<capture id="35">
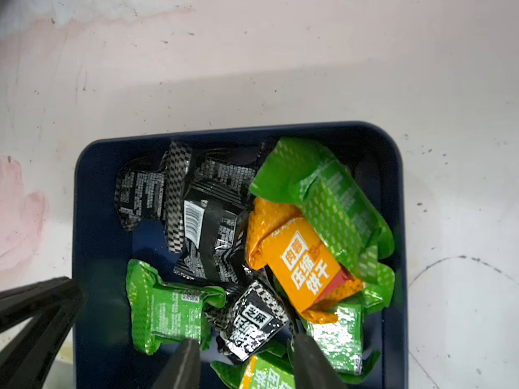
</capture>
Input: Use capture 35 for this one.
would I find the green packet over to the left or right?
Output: left
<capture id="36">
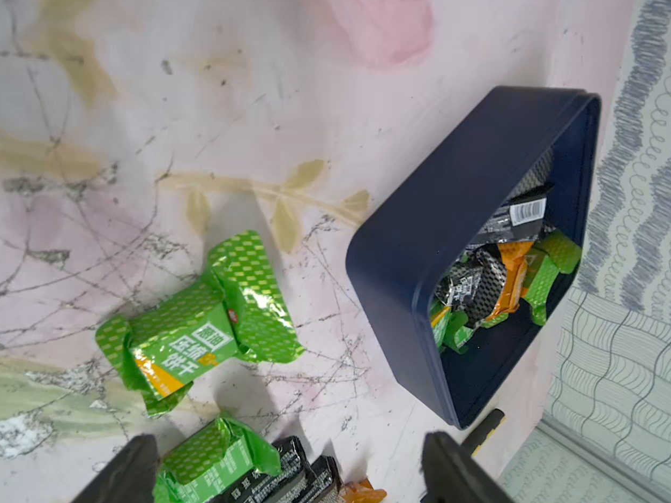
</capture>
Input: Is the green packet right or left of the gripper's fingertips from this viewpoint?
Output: left
